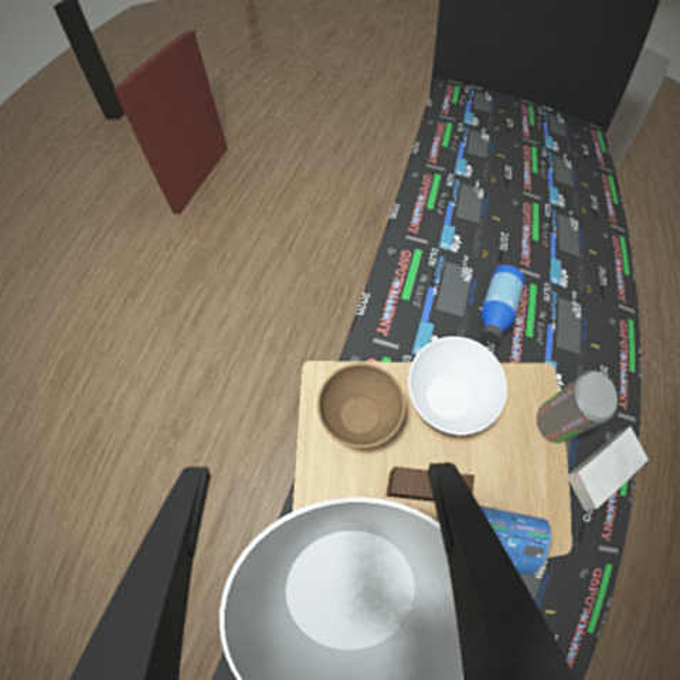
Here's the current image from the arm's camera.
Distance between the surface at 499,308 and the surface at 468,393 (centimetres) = 13.0
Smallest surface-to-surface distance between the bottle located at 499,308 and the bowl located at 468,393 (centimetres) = 4.3
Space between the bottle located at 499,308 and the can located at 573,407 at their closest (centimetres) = 11.0
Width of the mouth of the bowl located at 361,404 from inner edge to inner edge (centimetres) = 10.2
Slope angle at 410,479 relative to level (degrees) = 0
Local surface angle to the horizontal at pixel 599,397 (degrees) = 0
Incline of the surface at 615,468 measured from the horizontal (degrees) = 0
